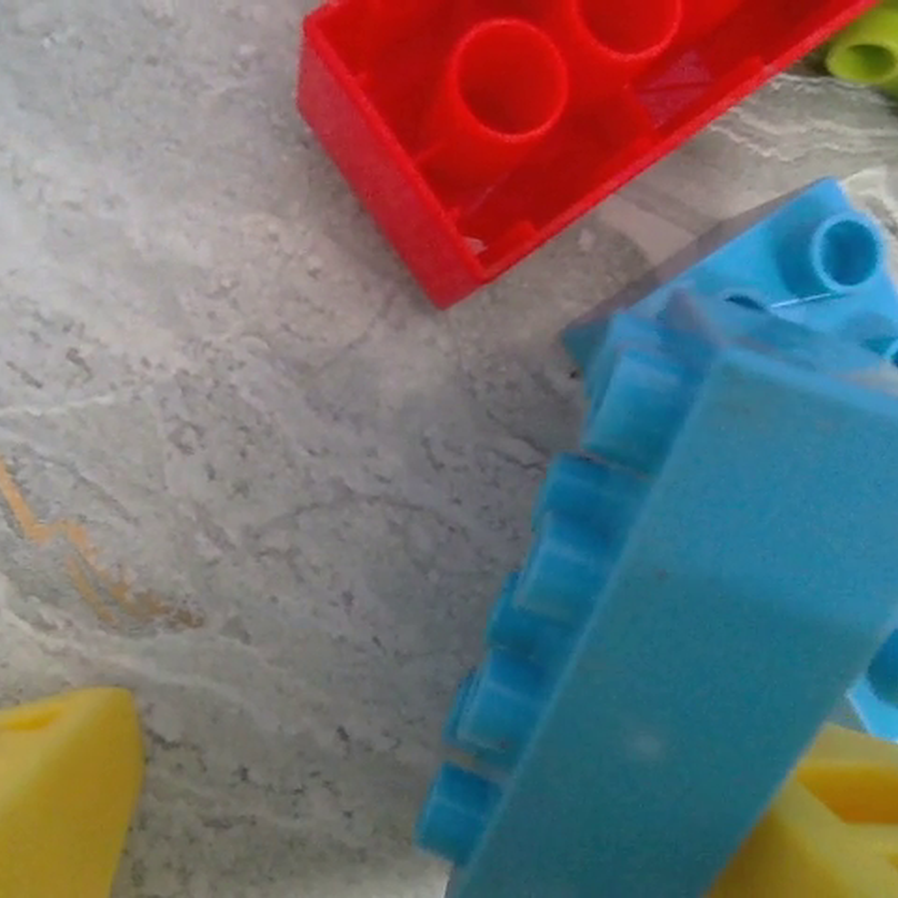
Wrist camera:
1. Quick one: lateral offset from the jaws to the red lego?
0.6cm to the right
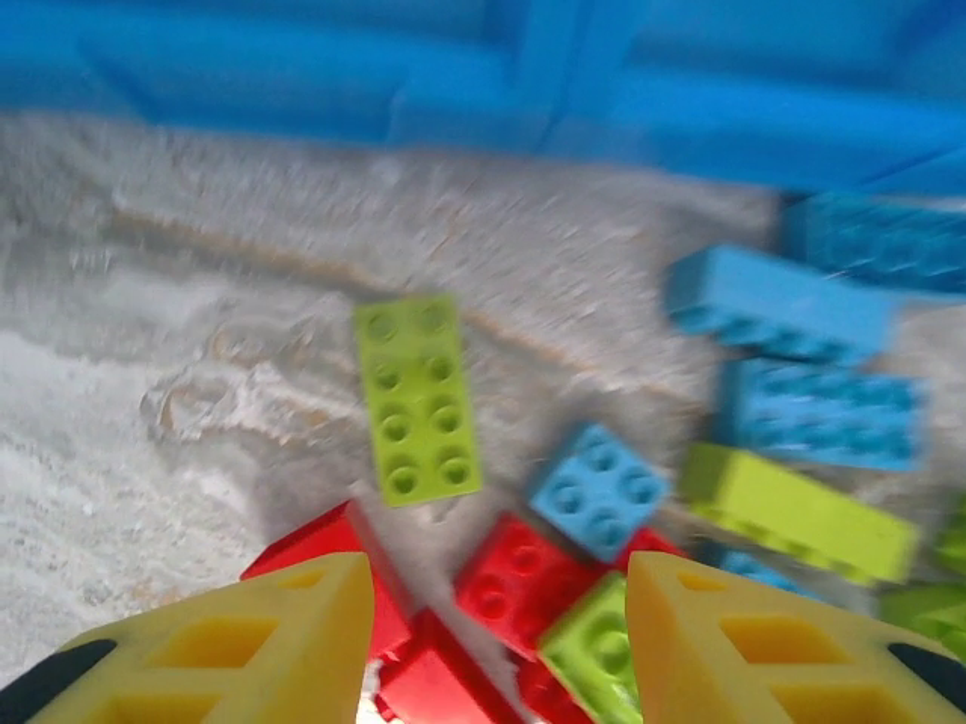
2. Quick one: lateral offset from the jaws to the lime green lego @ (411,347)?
2.7cm to the left
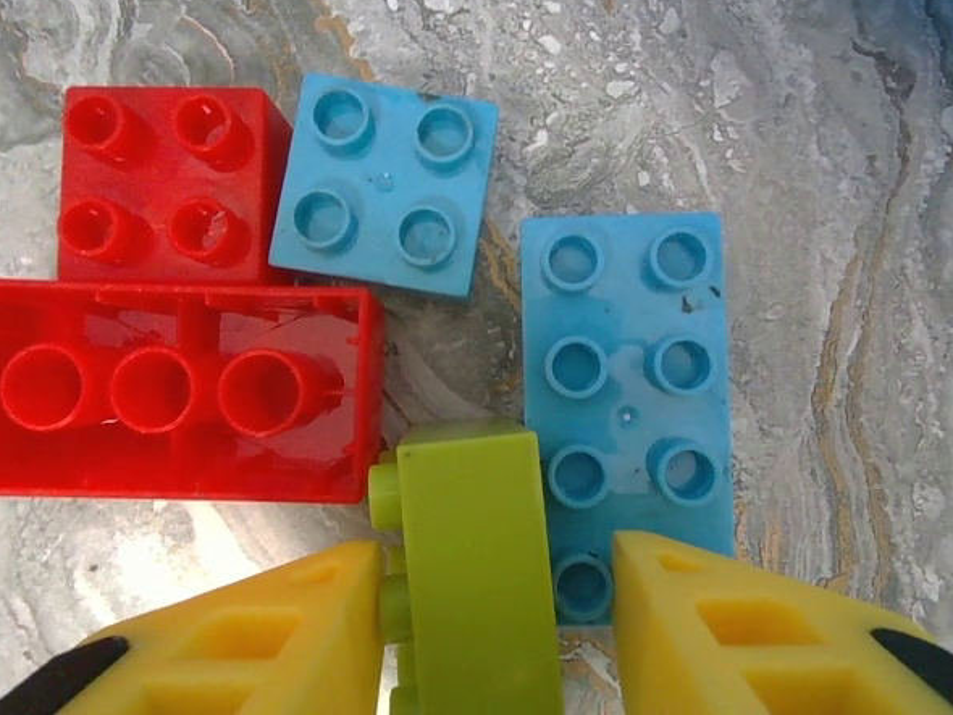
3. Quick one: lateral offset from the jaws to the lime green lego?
0.4cm to the left
